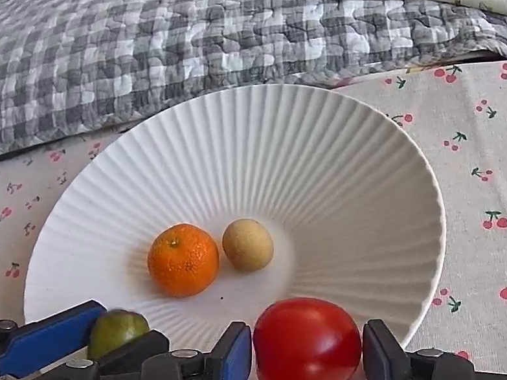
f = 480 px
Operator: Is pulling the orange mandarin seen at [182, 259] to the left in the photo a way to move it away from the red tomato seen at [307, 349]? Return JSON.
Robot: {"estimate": "yes"}
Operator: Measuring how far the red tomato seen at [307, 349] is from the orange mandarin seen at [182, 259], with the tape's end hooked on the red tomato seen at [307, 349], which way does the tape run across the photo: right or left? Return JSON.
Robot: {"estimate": "left"}
